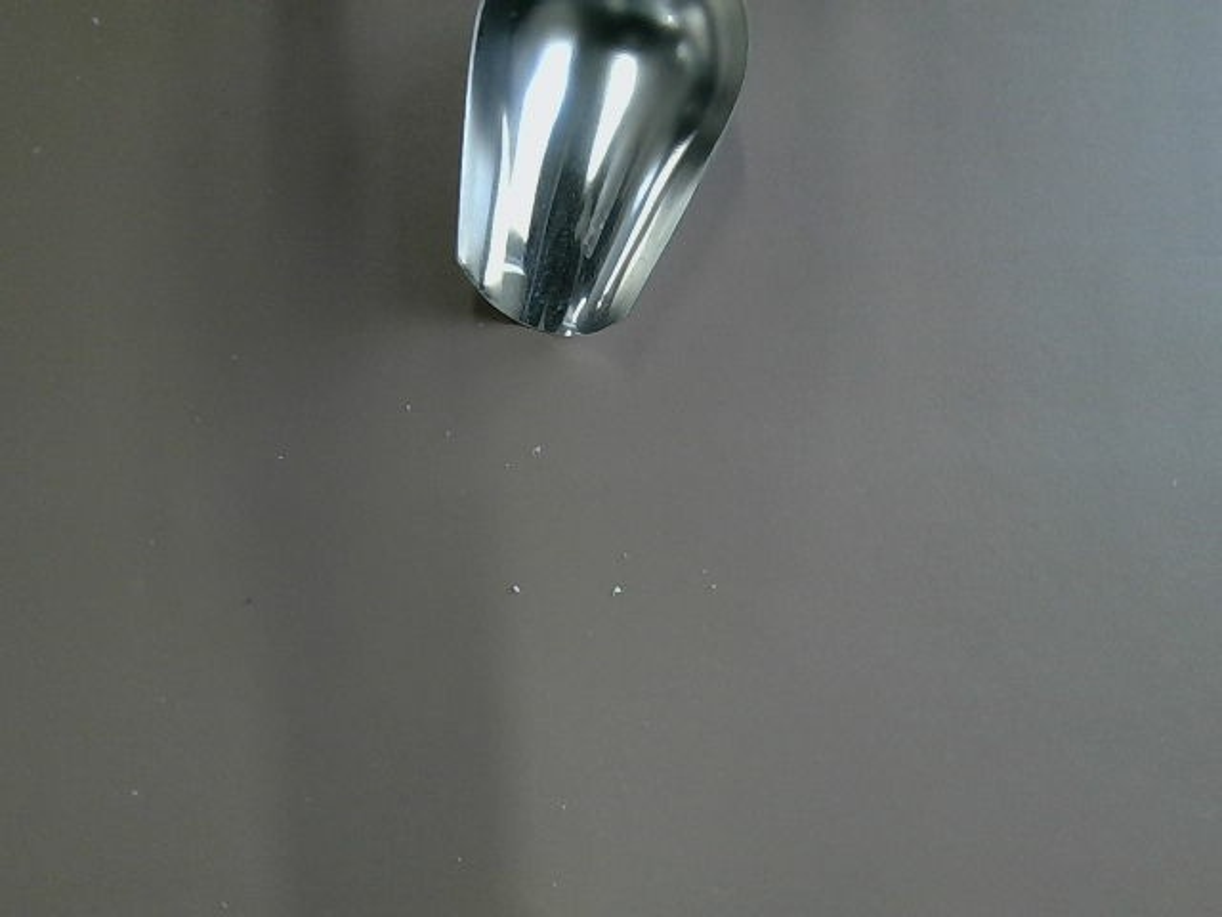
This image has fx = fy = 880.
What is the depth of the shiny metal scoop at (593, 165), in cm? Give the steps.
Actual size ≈ 8.7 cm
Opposite edges: (461, 161), (703, 170)
Apparent size = √((703 − 461)² + (170 − 161)²) = 242 px
Depth = focal length × actual size / apparent size = 880 × 8.7 / 242 = 31.6 cm
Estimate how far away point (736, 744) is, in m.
0.35
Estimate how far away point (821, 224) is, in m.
0.35
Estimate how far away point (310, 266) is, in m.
0.35
